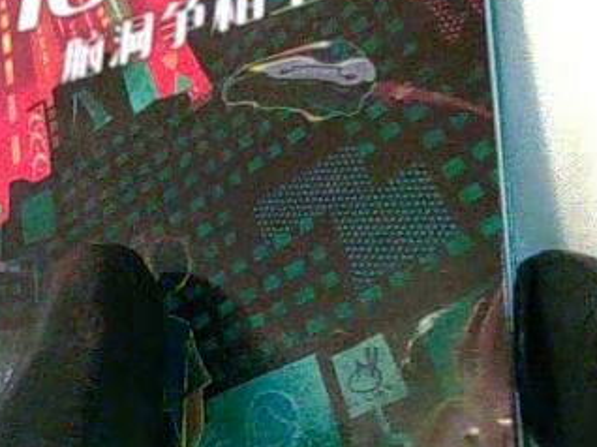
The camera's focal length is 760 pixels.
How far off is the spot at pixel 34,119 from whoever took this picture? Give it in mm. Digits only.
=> 139
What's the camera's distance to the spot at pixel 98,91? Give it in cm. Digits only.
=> 13
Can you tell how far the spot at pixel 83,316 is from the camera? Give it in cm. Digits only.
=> 8
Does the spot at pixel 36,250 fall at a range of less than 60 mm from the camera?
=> no
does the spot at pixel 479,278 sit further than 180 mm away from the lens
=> no
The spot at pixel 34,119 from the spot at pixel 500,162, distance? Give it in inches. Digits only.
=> 3
